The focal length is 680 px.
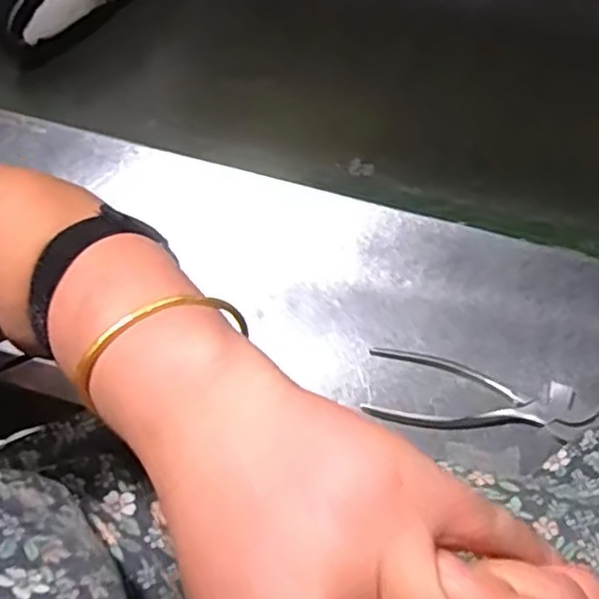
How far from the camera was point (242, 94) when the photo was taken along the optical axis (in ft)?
2.485

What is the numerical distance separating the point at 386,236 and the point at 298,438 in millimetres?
422

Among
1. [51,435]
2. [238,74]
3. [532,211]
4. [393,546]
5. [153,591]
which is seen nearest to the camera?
[393,546]

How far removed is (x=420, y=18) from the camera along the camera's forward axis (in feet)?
2.470

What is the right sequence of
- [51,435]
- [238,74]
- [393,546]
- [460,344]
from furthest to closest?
[238,74] > [460,344] > [51,435] > [393,546]

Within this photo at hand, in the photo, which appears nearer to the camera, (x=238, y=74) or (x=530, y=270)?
(x=530, y=270)

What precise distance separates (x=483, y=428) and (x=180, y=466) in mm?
394

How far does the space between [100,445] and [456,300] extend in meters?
0.320

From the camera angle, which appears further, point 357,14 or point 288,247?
point 357,14

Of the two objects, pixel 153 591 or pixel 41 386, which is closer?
pixel 153 591

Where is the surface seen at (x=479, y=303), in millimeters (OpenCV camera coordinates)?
(162, 2, 612)

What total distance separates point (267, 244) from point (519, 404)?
0.261 meters

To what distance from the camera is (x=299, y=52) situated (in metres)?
0.771

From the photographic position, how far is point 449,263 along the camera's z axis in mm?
620

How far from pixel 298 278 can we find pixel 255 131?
0.213 m

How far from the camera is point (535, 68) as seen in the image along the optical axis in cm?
71.2

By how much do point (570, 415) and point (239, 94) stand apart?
1.571ft

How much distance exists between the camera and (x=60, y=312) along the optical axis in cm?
30.0

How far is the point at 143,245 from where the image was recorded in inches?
12.60

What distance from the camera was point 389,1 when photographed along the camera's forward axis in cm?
76.3

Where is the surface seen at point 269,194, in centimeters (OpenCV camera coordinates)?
(-2.8, -10.0, 63.4)

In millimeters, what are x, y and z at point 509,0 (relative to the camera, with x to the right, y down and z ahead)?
(244, -347, 747)

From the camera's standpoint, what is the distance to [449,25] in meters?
0.743
